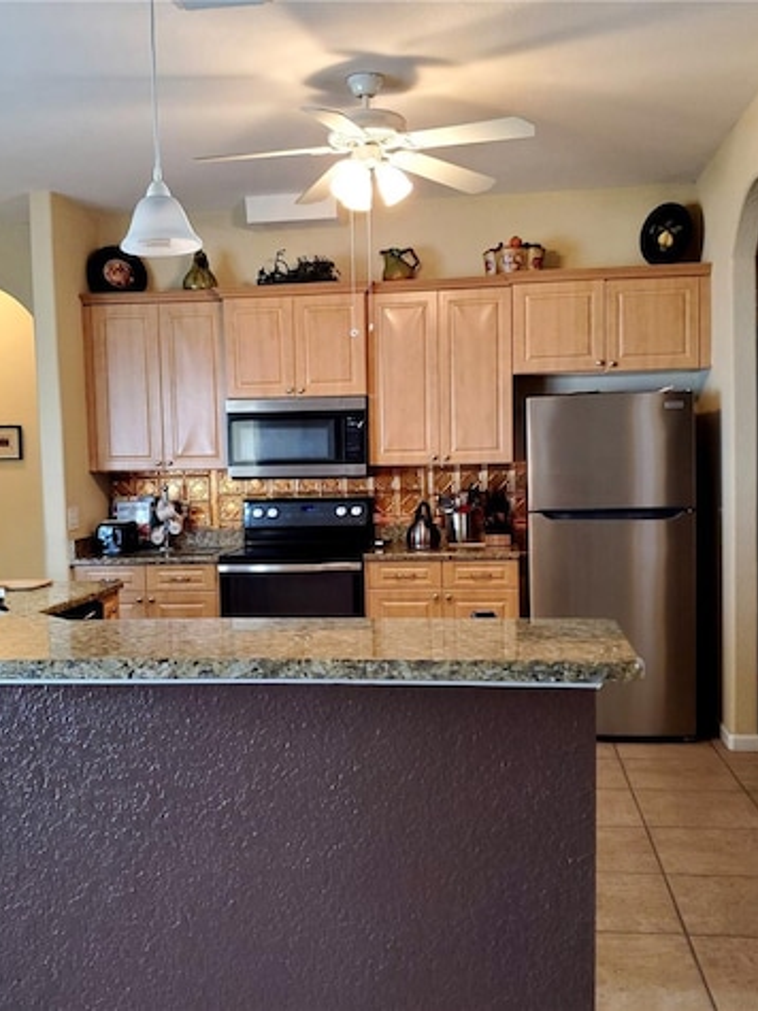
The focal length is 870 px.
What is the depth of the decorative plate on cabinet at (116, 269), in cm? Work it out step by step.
Edge pixels: (85, 271), (147, 271)
True size ≈ 34.5 cm
Size in pixels = 147 - 85 = 62 px
Distance = focal length · true size / size in pixels = 870 · 34.5 / 62 = 484.1 cm
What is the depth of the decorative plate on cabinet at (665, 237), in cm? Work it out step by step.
Edge pixels: (668, 202), (668, 264)
True size ≈ 31.1 cm
Size in pixels = 264 - 202 = 62 px
Distance = focal length · true size / size in pixels = 870 · 31.1 / 62 = 436.4 cm
